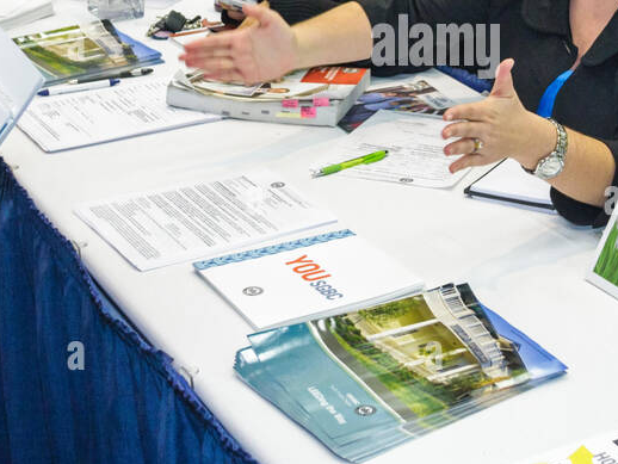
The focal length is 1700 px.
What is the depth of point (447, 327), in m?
2.126
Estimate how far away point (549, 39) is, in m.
2.717
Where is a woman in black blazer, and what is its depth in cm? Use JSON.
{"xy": [550, 7], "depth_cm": 270.4}
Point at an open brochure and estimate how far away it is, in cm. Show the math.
Location: (394, 369)
Edges: (248, 384), (549, 353)
Size in pixels = √((549 − 248)² + (384 − 353)²) = 303 px
True size ≈ 36.3 cm
Distance from the camera = focal length × true size / size in pixels = 1700 × 36.3 / 303 = 203.7 cm
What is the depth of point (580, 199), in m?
2.382
